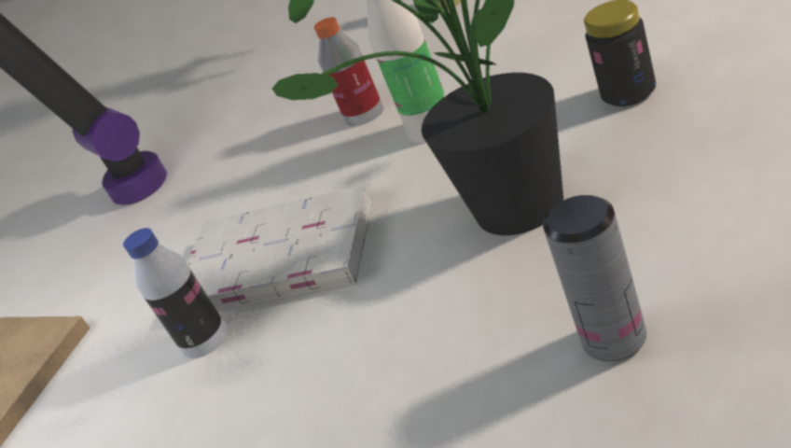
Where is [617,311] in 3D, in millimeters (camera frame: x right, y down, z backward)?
(168, 66, -692)

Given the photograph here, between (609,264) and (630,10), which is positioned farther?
(630,10)

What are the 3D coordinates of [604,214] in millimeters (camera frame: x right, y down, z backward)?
(151, -7, -658)

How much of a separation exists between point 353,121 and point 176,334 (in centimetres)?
40.5

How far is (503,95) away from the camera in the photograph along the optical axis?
0.875 metres

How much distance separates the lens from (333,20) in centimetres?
112.8

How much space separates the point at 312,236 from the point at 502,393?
316 millimetres

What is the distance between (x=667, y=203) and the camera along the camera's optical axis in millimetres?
853

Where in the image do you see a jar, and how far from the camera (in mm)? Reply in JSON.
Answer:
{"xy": [619, 52], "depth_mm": 958}

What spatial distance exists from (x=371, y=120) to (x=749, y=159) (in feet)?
1.612

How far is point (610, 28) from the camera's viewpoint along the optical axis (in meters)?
0.945

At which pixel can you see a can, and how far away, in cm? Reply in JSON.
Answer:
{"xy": [595, 276], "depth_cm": 67.0}

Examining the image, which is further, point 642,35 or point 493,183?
point 642,35

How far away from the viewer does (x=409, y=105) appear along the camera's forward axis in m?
1.064

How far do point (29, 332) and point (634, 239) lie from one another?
67.1 centimetres

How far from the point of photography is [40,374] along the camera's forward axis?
0.967 metres

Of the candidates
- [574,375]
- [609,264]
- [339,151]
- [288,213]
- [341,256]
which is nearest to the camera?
[609,264]

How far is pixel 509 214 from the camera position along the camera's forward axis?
0.874 meters

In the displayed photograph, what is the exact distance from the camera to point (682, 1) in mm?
1143
